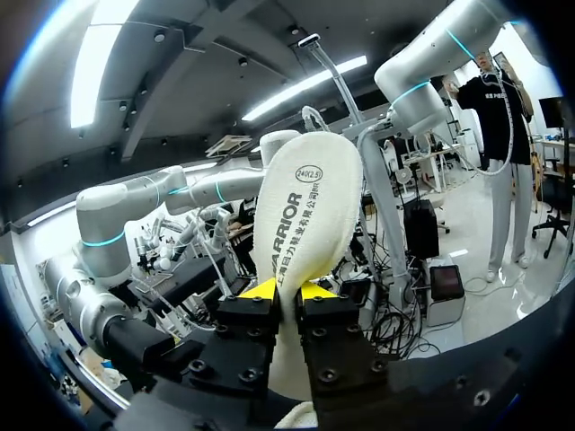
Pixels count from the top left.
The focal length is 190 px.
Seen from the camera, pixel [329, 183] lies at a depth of 4.3 inches.
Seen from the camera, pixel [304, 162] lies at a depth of 4.5 inches.
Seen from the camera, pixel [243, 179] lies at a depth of 20.8 inches.
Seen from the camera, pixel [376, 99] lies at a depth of 171.1 inches.
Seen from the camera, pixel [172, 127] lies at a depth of 136.9 inches.
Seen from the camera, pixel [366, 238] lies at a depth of 40.6 inches.
